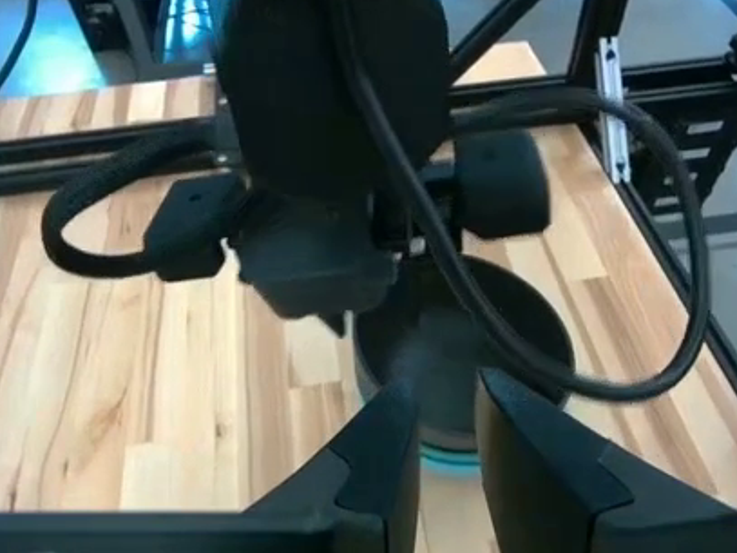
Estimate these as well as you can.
**Answer this for the image: the point at x=636, y=49 closer to the camera than the point at x=290, y=501?
[A] Yes
[B] No**
B

**When you look at this photo, can you tell me which of the two, the point at x=647, y=283 or the point at x=84, y=51, is positioned farther away from the camera that took it?
[A] the point at x=84, y=51
[B] the point at x=647, y=283**
A

**Okay, the point at x=261, y=405 versus the point at x=176, y=66: which one's closer to the camera?
[A] the point at x=176, y=66
[B] the point at x=261, y=405**
B

**How far is the point at x=290, y=501 to the point at x=636, y=49?
[A] 2526.5 cm
[B] 1194.6 cm
[C] 267.0 cm
[D] 564.8 cm**
C

**So how far away from us is the point at x=220, y=376 in this picture?
[A] 34.1 cm
[B] 50.5 cm**
B

